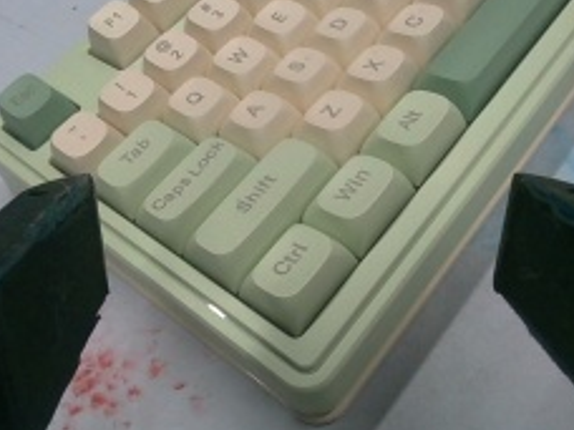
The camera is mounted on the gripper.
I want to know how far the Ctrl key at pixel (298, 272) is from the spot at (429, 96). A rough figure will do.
6 cm
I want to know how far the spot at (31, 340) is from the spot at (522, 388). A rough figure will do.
10 cm
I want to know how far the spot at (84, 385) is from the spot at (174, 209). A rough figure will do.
6 cm
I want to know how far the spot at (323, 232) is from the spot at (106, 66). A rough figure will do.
10 cm
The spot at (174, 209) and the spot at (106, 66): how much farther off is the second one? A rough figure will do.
4 cm
